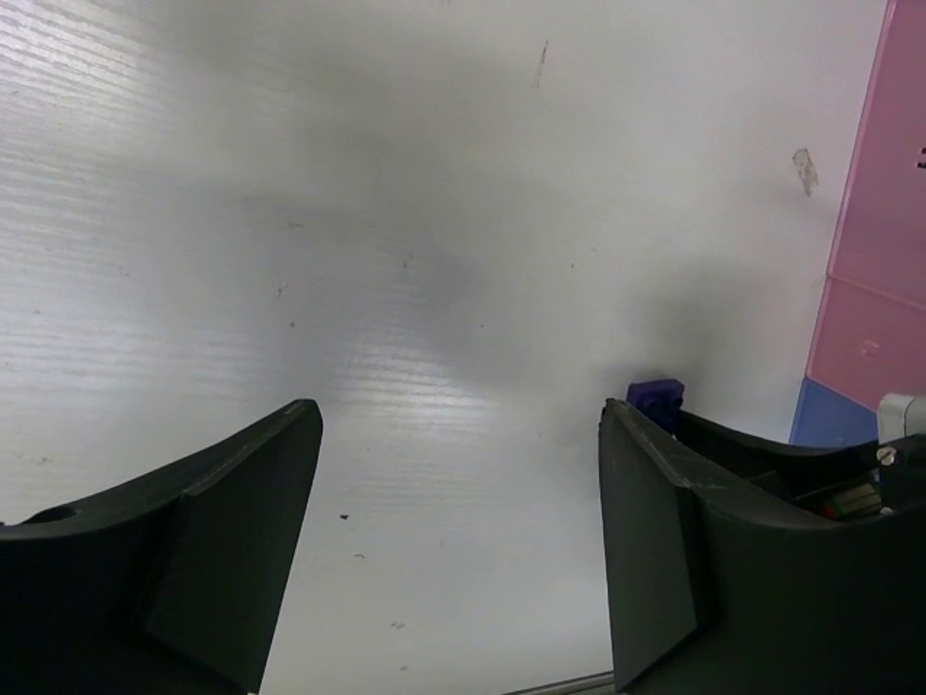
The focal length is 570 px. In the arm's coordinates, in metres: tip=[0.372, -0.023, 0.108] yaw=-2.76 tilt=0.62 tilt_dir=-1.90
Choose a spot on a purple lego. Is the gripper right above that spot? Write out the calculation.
Purple lego: at (657, 398)
Going straight down, the gripper lands at: (349, 302)
Error right in the picture ≈ 0.166 m
Error up in the picture ≈ -0.077 m
Picture right, in the arm's axes = (cos(yaw), sin(yaw)) = (cos(-2.76), sin(-2.76)) = (-0.928, -0.372)
Picture up, in the arm's axes = (-sin(yaw), cos(yaw)) = (0.372, -0.928)
Move = error right · picture right + error up · picture up = 0.166 · (-0.928, -0.372) + (-0.077) · (0.372, -0.928) = (-0.183, 0.010) m
Target = tip + move = (0.372, -0.023) + (-0.183, 0.010) = (0.189, -0.013) m
Distance to move = √((-0.183)² + 0.010²) = 0.183 m
Lined up (within 0.02 m)? 0.183 ≥ 0.02, so no
